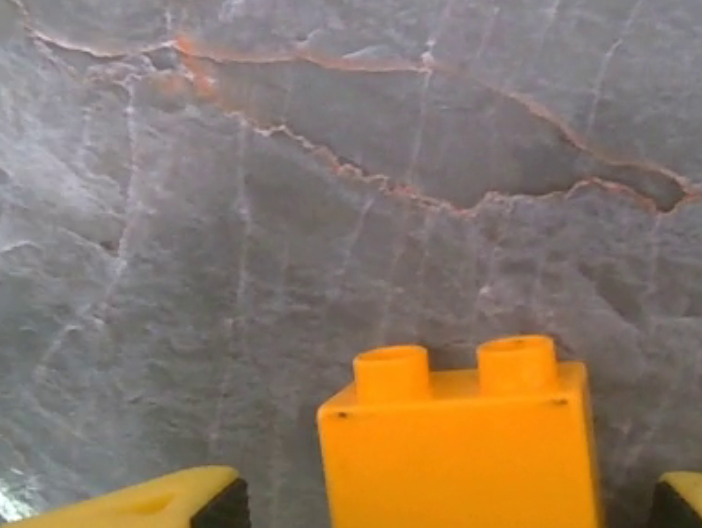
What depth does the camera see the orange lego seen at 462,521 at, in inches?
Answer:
approx. 3.3 inches
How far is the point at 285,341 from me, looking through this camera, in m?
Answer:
approx. 0.106 metres
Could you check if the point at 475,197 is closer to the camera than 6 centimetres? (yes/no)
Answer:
no
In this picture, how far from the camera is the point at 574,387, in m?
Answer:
approx. 0.079 metres
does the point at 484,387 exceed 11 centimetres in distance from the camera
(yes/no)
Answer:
no
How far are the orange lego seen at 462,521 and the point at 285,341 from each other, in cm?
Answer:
approx. 3.7 centimetres
